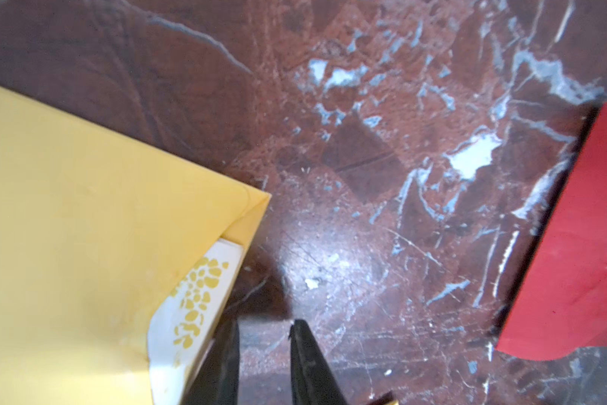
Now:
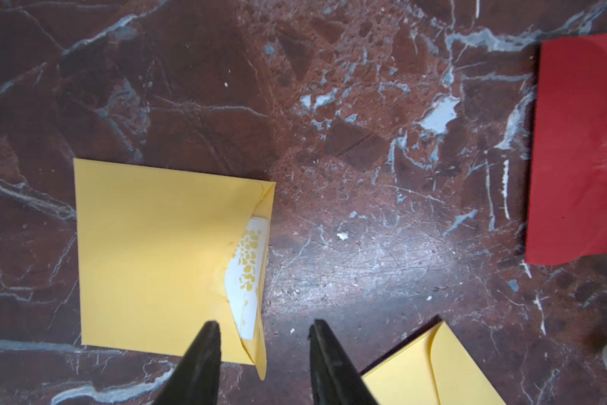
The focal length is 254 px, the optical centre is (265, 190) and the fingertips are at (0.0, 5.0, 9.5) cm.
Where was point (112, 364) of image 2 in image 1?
out of view
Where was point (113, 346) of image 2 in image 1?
out of view
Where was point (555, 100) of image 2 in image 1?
[593, 177]
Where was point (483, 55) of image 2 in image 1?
[543, 95]
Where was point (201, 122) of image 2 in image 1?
[124, 37]
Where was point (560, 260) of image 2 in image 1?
[534, 356]
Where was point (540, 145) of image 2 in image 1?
[556, 224]
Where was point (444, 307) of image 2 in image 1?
[399, 384]
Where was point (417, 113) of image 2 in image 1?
[451, 144]
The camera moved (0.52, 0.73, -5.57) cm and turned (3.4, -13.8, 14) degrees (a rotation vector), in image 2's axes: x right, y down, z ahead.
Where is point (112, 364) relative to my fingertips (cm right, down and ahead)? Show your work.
Same point in image 1: out of view, so can't triangulate
Depth ≈ 16.4 cm
Right of the camera ≈ -9.9 cm
Down from the camera ≈ 10.6 cm
Offset = (right, down, depth) - fingertips = (-9.9, 10.6, 16.4) - (0.0, 5.0, 9.5) = (-9.9, 5.6, 6.9) cm
Would closing now pinch that exact spot? no
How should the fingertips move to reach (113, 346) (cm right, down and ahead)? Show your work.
Same point in image 1: out of view, so can't triangulate
Depth ≈ 16.0 cm
Right of the camera ≈ -9.6 cm
Down from the camera ≈ 9.2 cm
Offset = (right, down, depth) - fingertips = (-9.6, 9.2, 16.0) - (0.0, 5.0, 9.5) = (-9.6, 4.2, 6.5) cm
Would closing now pinch that exact spot? no
